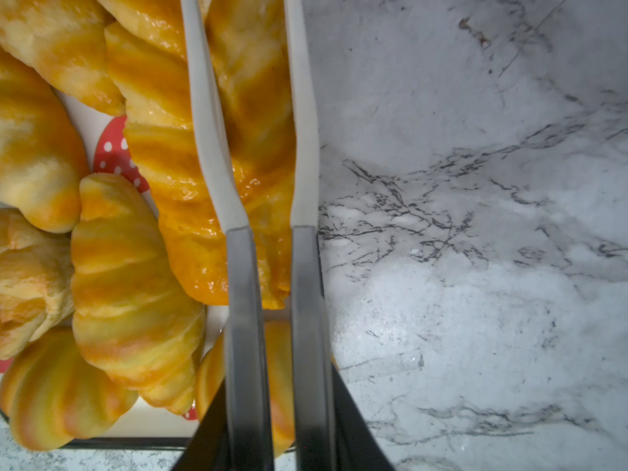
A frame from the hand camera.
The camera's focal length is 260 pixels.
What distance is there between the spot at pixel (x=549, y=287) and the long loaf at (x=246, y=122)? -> 188 mm
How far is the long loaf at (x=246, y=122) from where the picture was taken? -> 107 mm
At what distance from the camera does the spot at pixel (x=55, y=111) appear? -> 142 mm
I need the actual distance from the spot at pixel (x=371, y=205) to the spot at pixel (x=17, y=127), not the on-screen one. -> 203 mm
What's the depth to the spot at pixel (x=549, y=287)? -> 169 mm
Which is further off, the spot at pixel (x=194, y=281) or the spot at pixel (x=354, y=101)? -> The spot at pixel (x=354, y=101)
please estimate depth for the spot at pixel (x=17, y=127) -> 125 mm
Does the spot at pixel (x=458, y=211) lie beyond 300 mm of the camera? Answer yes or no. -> No
